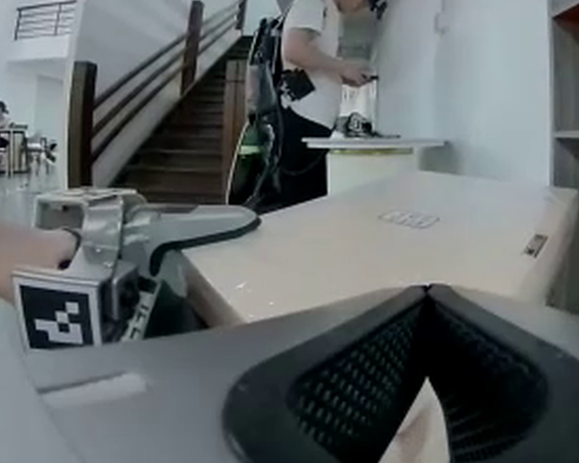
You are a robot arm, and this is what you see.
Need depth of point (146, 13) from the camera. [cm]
324.6 cm from the camera.
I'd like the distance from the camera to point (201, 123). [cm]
Roughly 390.1 cm.
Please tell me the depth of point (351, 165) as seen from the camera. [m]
Around 0.954 m.
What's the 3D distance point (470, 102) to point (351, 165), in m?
Straight line: 0.526 m.
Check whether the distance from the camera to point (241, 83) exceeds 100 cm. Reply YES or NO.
YES.
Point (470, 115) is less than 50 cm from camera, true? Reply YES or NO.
NO.
